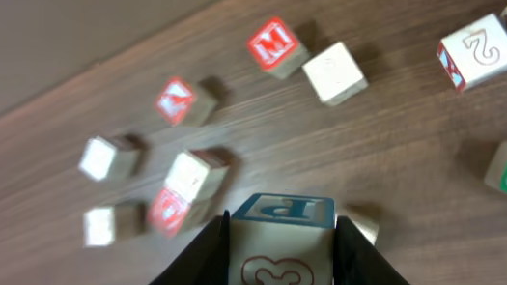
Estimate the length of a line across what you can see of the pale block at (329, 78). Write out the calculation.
Real span: about 3.1 cm
Edge pixels: (314, 88), (355, 63)
Apparent span = sqrt((355 - 314)^2 + (88 - 63)^2) = 48 px
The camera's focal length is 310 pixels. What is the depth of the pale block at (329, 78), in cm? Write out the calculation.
Distance from the camera = focal length * real span / apparent span = 310 * 3.1 / 48 = 20.0 cm
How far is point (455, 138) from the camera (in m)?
0.208
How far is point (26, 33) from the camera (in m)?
0.262
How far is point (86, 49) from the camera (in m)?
0.308
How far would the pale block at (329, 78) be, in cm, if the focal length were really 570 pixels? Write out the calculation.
Distance from the camera = focal length * real span / apparent span = 570 * 3.1 / 48 = 36.8 cm
